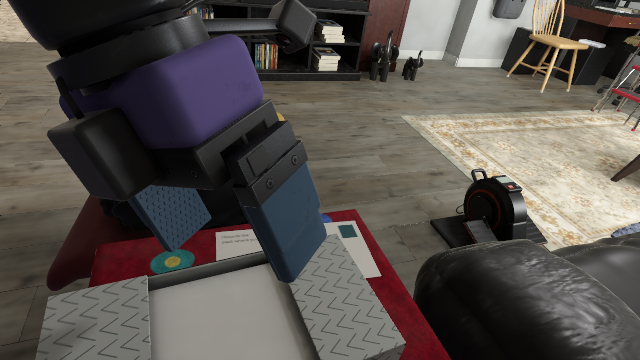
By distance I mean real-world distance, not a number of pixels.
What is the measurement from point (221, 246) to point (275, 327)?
0.185 metres

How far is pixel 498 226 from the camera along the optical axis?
1368 mm

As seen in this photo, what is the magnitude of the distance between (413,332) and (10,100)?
2.599m

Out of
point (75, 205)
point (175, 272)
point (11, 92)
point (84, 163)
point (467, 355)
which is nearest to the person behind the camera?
point (84, 163)

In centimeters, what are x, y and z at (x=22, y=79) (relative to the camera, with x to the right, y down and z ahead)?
(-194.1, -65.6, 227.0)

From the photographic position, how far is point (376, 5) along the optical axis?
2975mm

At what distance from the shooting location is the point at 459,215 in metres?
1.604

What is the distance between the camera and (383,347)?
25.2 centimetres

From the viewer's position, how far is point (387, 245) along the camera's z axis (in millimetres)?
1421

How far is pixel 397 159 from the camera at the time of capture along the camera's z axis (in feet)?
6.587

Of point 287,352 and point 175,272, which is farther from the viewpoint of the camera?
point 175,272

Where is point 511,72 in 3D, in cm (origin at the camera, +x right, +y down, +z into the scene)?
(205.4, -115.3, 373.1)

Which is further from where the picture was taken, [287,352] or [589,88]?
[589,88]

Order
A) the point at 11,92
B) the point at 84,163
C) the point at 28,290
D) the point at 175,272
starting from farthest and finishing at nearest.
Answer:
the point at 11,92 → the point at 28,290 → the point at 175,272 → the point at 84,163

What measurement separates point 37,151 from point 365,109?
1.941 m

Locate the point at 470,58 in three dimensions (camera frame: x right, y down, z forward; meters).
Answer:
(1.665, -1.344, 3.848)

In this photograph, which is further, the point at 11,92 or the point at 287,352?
the point at 11,92

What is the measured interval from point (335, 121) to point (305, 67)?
34.64 inches

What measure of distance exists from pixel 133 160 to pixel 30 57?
333.0cm

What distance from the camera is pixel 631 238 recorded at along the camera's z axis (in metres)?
0.821

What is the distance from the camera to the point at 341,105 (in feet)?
8.400

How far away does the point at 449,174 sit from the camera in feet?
6.368

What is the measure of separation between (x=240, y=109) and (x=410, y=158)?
6.446 feet
